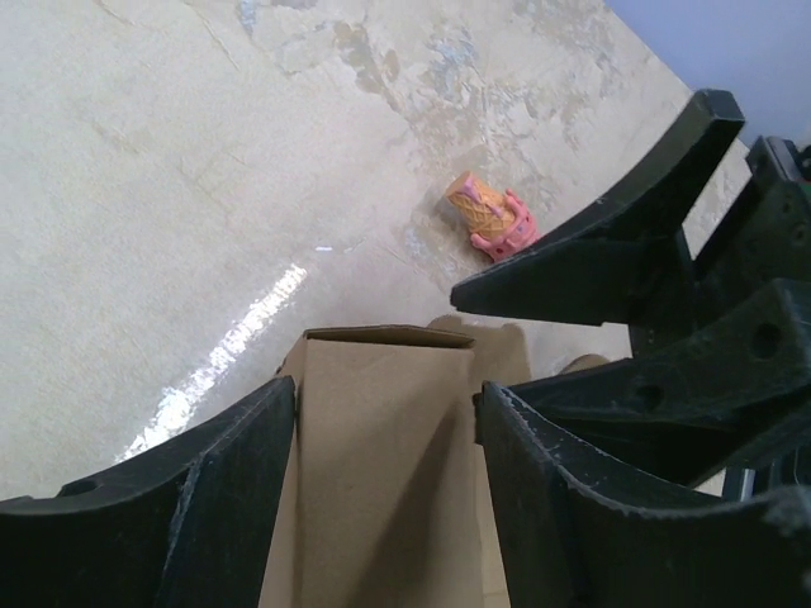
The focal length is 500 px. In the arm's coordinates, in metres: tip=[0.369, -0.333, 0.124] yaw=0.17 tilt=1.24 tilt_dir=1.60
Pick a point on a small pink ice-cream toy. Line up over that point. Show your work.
Small pink ice-cream toy: pixel (488, 218)
Spot straight below the gripper: (380, 393)
Gap right in the picture: about 0.091 m
Gap up in the picture: about 0.125 m
Picture right, in the arm's axes = (cos(yaw), sin(yaw)) = (cos(0.17), sin(0.17)) = (0.986, 0.169)
Picture up, in the arm's axes = (-sin(yaw), cos(yaw)) = (-0.169, 0.986)
Move = gap right * picture right + gap up * picture up = 0.091 * (0.986, 0.169) + 0.125 * (-0.169, 0.986) = (0.069, 0.139) m
New position = tip + move = (0.369, -0.333) + (0.069, 0.139) = (0.438, -0.194) m
Length of the move = sqrt(0.069^2 + 0.139^2) = 0.155 m
Lined up before the move (within 0.02 m)? 0.155 >= 0.02, so no
